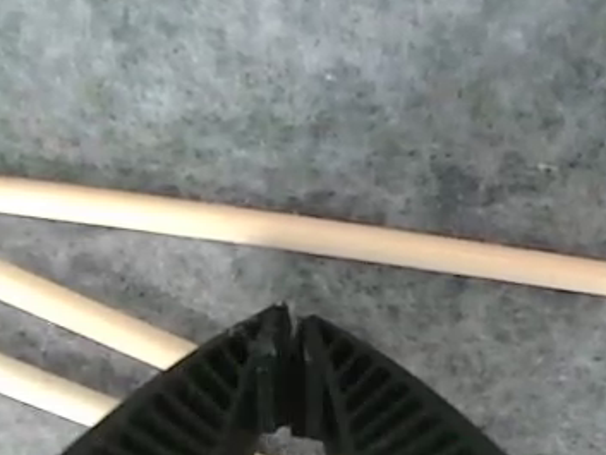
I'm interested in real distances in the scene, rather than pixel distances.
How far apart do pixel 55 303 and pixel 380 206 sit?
5.3 centimetres

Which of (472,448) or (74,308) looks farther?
(74,308)

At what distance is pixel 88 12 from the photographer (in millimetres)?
118

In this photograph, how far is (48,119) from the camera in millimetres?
122

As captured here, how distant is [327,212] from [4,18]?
0.185ft

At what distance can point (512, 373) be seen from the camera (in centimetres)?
13.0

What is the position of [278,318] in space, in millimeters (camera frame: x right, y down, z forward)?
(-4, 14, 122)

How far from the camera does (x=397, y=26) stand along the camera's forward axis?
117 mm

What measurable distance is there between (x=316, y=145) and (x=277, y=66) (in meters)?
0.01

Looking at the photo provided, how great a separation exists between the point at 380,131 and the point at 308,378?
0.04 meters

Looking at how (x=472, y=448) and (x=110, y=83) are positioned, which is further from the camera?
(x=110, y=83)

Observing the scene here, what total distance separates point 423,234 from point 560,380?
3.6 cm

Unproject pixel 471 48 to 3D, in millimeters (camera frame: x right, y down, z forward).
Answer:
(26, -28, 117)

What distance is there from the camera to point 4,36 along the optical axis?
0.390 ft

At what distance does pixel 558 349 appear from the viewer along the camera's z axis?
12.9 centimetres

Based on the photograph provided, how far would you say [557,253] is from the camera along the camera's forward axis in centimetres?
12.4

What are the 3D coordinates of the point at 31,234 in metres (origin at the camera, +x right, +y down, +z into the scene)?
(-0.042, 0.001, 0.125)

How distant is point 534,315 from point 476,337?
0.01 metres

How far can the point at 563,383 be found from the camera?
131 millimetres

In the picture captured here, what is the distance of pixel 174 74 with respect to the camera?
0.12m

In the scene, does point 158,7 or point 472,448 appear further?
point 158,7
